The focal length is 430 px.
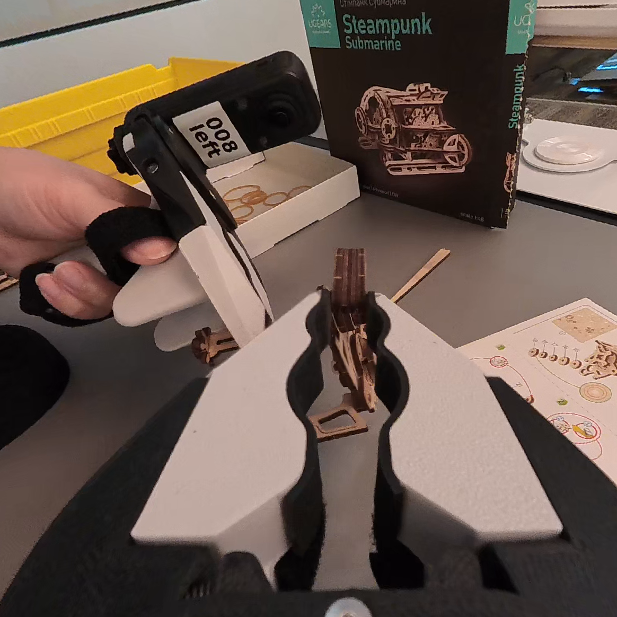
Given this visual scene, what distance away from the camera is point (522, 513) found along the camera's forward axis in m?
0.062

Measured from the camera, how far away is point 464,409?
0.082m

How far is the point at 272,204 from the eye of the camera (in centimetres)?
46.8

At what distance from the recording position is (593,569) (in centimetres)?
5.3

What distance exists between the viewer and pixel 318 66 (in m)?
0.396

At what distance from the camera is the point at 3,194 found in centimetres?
22.0

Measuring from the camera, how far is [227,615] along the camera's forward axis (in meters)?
0.051

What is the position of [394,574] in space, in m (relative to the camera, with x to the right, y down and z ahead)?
(0.039, 0.115, 0.176)

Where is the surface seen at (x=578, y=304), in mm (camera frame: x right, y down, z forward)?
(183, -3, 267)

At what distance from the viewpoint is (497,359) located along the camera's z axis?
9.75 inches

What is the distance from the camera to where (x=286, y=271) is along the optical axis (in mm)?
371

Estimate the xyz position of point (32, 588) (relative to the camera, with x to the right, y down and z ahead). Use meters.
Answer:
(-0.036, 0.038, 0.060)
